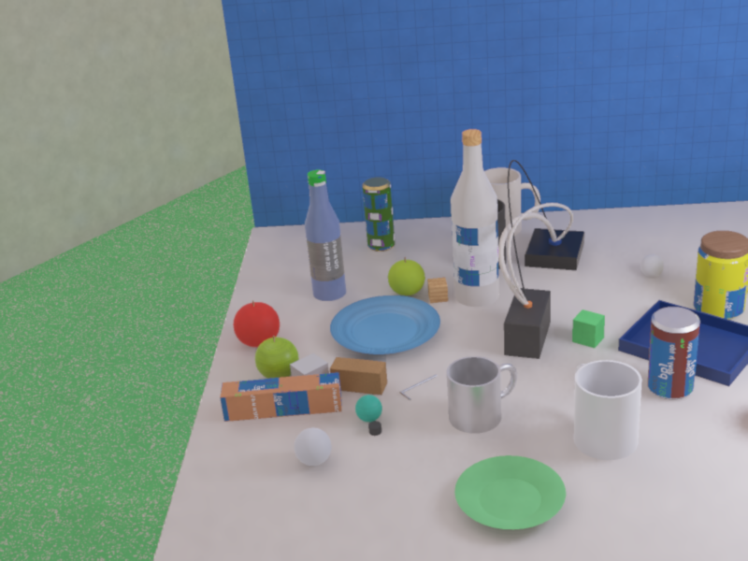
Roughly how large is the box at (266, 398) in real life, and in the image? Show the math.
Actual size: about 17.5 cm
Opposite edges: (221, 402), (340, 392)
Size in pixels = sqrt((340 - 221)^2 + (402 - 392)^2) = 119 px
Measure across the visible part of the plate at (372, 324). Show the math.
Actual size: about 18.2 cm
Opposite edges: (330, 324), (439, 324)
Size in pixels = 439 - 330 = 109 px
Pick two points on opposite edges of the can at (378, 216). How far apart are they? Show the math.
Actual size: about 13.9 cm
Opposite edges: (375, 178), (381, 250)
Size in pixels = sqrt((381 - 375)^2 + (250 - 178)^2) = 72 px
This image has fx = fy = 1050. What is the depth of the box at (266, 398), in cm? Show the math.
Distance = focal length * actual size / size in pixels = 1050 * 17.5 / 119 = 154.4 cm
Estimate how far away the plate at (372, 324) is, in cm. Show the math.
Distance = focal length * actual size / size in pixels = 1050 * 18.2 / 109 = 175.3 cm
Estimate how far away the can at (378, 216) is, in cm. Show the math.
Distance = focal length * actual size / size in pixels = 1050 * 13.9 / 72 = 202.7 cm
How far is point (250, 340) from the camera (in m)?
1.69
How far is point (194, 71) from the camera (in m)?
4.09
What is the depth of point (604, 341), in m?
1.66
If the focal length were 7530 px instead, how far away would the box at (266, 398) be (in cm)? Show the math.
Distance = focal length * actual size / size in pixels = 7530 * 17.5 / 119 = 1107.4 cm
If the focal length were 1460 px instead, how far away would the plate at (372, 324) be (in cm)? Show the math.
Distance = focal length * actual size / size in pixels = 1460 * 18.2 / 109 = 243.8 cm
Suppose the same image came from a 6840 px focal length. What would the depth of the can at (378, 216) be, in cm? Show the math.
Distance = focal length * actual size / size in pixels = 6840 * 13.9 / 72 = 1320.5 cm
